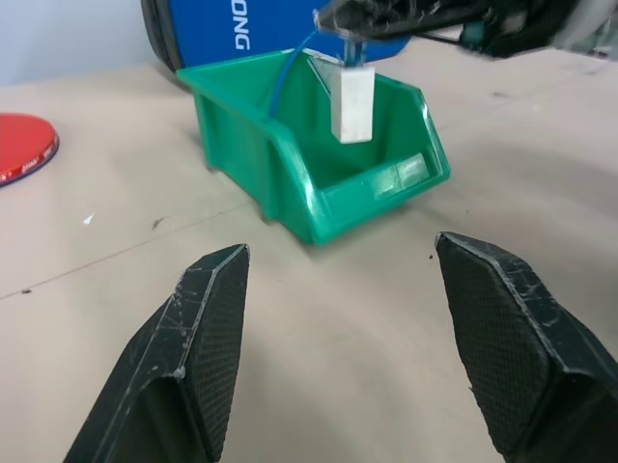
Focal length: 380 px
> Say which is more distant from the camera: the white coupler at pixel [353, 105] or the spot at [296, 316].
The white coupler at pixel [353, 105], I'd say.
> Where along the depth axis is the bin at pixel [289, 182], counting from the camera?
Approximately 23.2 cm.
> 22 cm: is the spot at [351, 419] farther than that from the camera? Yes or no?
no
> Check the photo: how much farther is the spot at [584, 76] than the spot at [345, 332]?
Roughly 33.3 cm farther from the camera.
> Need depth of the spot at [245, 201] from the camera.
The depth is 29.0 cm.
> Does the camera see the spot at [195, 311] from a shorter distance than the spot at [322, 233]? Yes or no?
yes
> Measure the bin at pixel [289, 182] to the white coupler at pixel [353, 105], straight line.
That's roughly 6.6 cm.
